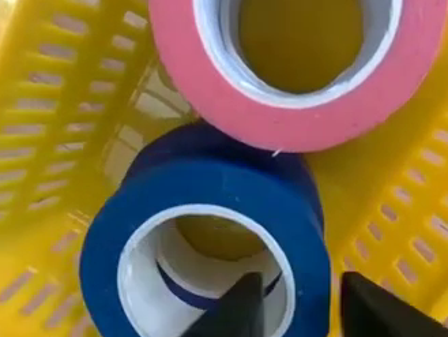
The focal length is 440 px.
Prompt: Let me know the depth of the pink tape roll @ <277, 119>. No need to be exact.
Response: 9 centimeters

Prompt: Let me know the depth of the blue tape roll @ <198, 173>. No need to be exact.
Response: 10 centimeters

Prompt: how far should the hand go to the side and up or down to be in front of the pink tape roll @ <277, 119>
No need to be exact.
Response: Left 1 centimeter, up 4 centimeters

